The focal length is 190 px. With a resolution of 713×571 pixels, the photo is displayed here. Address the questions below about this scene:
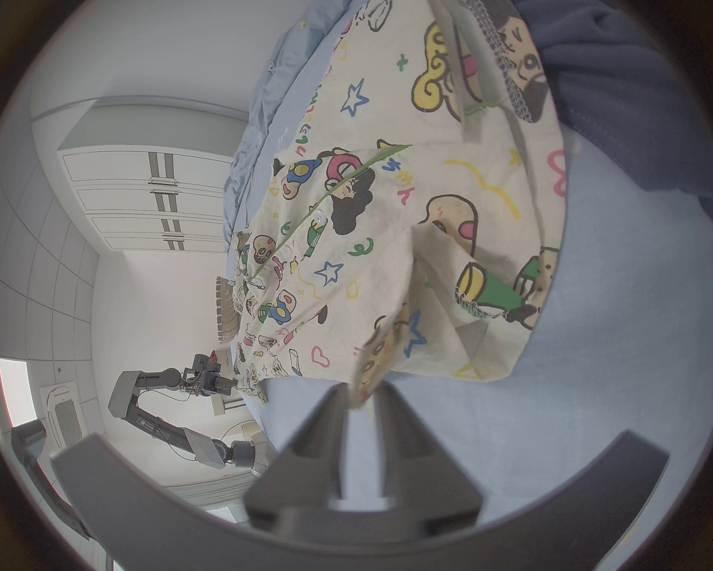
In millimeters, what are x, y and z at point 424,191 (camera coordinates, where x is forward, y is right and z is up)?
(90, 36, 49)

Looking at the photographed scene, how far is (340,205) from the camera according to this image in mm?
132

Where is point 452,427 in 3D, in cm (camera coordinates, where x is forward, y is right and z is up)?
(8.3, 5.2, -7.6)

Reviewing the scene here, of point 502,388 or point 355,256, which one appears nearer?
point 502,388

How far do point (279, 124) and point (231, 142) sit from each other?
112.0 centimetres

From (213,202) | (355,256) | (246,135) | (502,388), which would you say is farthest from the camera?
(213,202)

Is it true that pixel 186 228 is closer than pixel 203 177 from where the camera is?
No

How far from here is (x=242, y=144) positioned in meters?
0.545

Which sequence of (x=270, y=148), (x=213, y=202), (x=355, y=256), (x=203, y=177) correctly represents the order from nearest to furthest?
1. (x=355, y=256)
2. (x=270, y=148)
3. (x=203, y=177)
4. (x=213, y=202)

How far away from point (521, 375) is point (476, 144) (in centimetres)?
10.2

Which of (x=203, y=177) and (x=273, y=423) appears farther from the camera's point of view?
(x=203, y=177)

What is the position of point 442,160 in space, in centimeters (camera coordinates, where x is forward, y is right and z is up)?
(7.8, 4.1, 6.1)

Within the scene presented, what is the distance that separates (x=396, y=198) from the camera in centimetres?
10.4

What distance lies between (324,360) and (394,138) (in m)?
0.158

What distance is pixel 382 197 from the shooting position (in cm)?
11.0

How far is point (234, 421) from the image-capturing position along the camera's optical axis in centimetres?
252.9

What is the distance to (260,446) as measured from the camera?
0.421 meters

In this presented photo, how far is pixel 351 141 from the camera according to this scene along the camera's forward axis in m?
0.101

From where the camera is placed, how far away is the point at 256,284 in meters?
0.267

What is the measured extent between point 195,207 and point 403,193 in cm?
197.4

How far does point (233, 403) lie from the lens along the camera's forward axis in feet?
8.709

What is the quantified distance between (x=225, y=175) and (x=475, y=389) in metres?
1.702

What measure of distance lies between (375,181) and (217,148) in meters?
1.523
